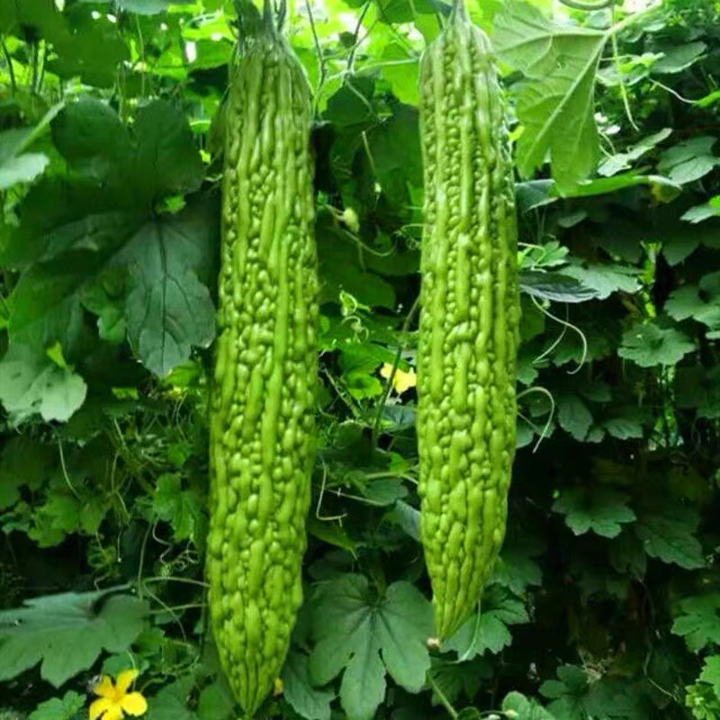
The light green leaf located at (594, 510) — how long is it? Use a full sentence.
Tip to tip, the light green leaf located at (594, 510) measures about 6.2 centimetres.

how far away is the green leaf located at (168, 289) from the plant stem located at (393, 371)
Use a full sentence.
In the real scene, the plant stem located at (393, 371) and the green leaf located at (168, 289) are separated by 18.9 centimetres, point to point.

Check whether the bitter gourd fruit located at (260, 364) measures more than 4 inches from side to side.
Nope.

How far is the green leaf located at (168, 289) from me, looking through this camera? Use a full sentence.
The estimated depth of the green leaf located at (168, 289) from the camera is 75.6 centimetres.

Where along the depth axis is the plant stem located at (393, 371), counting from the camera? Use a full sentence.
The distance between the lens and the plant stem located at (393, 371) is 89.9 centimetres.

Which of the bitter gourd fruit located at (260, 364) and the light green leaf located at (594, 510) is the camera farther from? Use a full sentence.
Depth comparison of the bitter gourd fruit located at (260, 364) and the light green leaf located at (594, 510): the farther is the light green leaf.

